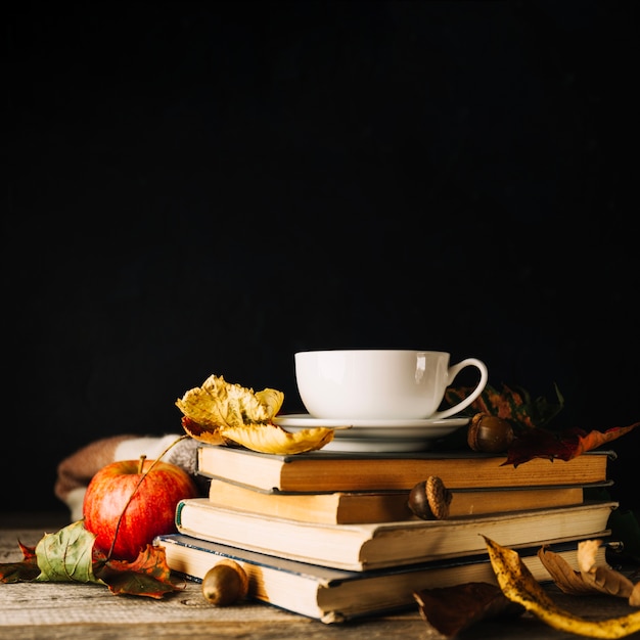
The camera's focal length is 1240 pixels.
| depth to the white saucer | 821 millimetres |
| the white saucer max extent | 130 millimetres |
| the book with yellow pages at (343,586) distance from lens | 769 millimetres |
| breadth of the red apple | 66 millimetres |
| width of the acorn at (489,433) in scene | 26 millimetres |
